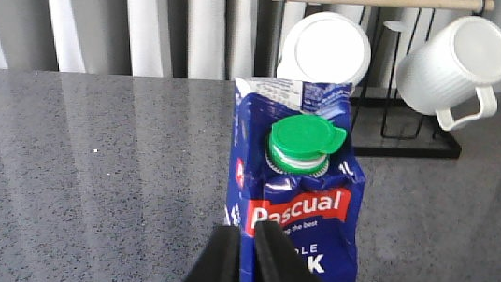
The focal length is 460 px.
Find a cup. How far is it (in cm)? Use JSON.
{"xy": [467, 58], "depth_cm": 46.0}
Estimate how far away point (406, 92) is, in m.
0.528
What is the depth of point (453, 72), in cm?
45.8
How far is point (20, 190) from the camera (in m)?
0.452
